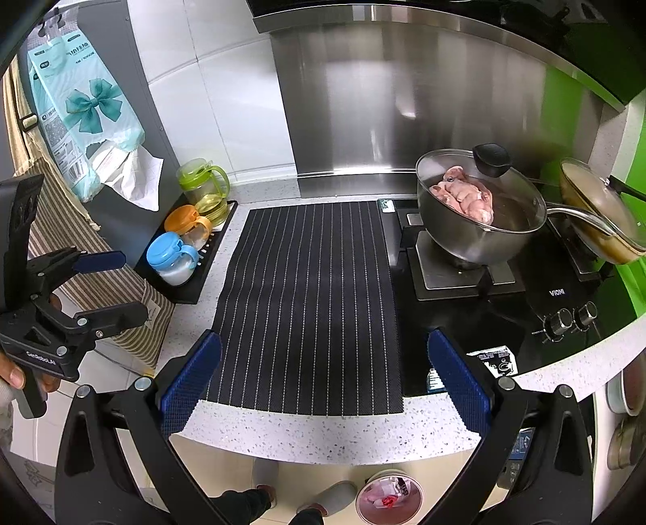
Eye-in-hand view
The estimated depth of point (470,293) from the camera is fourteen inches.
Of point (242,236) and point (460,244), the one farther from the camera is point (242,236).
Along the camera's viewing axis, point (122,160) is ten inches out.
